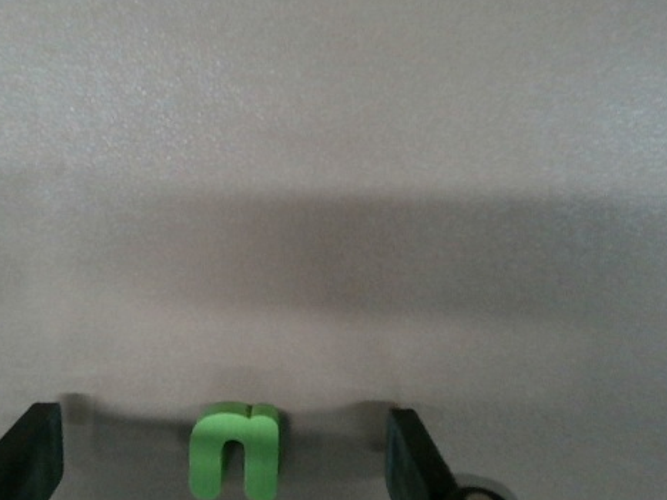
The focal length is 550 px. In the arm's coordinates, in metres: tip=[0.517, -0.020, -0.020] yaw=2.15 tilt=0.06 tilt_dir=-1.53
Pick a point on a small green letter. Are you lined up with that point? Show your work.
Small green letter: pixel (228, 422)
Spot straight below the gripper: (224, 434)
Error right in the image ≈ 0.003 m
Error up in the image ≈ 0.011 m
Image right, in the arm's axes = (cos(yaw), sin(yaw)) = (cos(2.15), sin(2.15)) = (-0.547, 0.837)
Image up, in the arm's axes = (-sin(yaw), cos(yaw)) = (-0.837, -0.547)
Move = error right × image right + error up × image up = 0.003 × (-0.547, 0.837) + 0.011 × (-0.837, -0.547) = (-0.011, -0.004) m
New position = tip + move = (0.517, -0.020) + (-0.011, -0.004) = (0.506, -0.024) m
Length of the move = √((-0.011)² + (-0.004)²) = 0.012 m
Lined up (within 0.02 m)? 0.012 < 0.02, so yes
